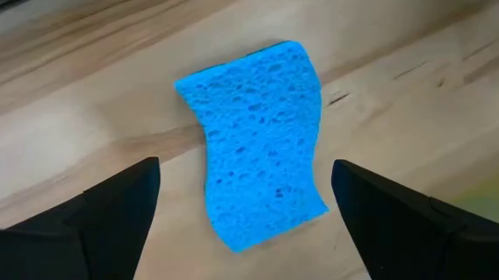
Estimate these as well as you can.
The gripper needs to line up with the loose wavy blue sponge near x=260, y=140; what side-to-side move does that take, in cm?
right by 0.7
How far must the end effector move forward until its tips are level with the loose wavy blue sponge near x=260, y=140, in cm? Digits only.
3.5
